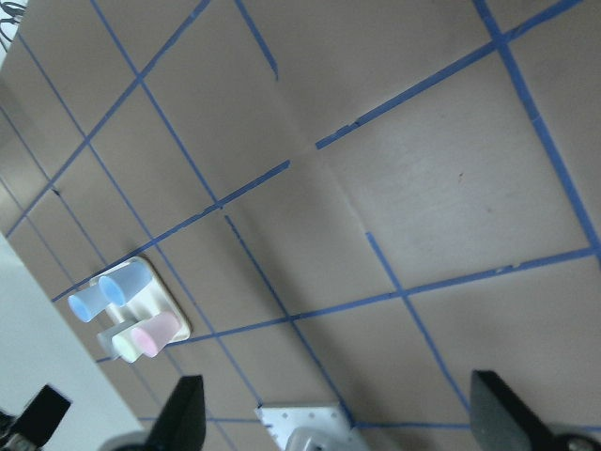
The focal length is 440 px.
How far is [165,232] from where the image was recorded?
0.863 metres

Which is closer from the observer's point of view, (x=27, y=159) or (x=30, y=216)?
(x=27, y=159)

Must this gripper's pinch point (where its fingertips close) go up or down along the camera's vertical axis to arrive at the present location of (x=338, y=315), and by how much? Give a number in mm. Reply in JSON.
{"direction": "down", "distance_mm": 87}

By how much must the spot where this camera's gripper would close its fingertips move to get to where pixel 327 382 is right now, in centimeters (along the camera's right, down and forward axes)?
(3.4, 23.2, 64.4)

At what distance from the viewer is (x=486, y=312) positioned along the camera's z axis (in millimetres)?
559

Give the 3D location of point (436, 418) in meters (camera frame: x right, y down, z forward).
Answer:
(0.213, 0.307, 0.694)

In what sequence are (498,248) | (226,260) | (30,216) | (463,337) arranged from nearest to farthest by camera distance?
(498,248), (463,337), (226,260), (30,216)

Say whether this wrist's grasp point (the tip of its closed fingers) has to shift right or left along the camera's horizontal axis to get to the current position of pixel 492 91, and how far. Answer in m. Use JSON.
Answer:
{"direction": "right", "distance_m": 0.181}

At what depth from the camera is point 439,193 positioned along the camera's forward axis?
1.715 ft

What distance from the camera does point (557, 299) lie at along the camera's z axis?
19.80 inches

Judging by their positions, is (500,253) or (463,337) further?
(463,337)

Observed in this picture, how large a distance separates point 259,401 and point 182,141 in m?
0.590

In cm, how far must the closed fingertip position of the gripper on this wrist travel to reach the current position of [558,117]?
38.9

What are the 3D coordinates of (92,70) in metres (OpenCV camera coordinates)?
(-0.366, -0.269, 0.759)

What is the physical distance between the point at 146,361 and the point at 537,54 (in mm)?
1141

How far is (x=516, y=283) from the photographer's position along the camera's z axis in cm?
52.1

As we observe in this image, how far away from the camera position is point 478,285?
54.8 centimetres

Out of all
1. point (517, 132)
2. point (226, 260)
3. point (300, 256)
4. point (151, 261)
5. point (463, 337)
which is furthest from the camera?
point (151, 261)

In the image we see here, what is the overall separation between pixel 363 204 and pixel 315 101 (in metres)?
0.149

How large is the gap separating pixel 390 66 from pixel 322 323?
42.9cm

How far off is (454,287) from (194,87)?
1.529 ft

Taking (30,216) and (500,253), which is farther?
(30,216)

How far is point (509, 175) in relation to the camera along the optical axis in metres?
0.471

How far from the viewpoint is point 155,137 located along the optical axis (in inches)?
29.49

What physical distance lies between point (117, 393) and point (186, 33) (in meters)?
1.224

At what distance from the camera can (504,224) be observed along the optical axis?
497 mm

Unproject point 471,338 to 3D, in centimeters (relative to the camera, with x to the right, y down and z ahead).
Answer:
(22.9, 15.3, 58.9)
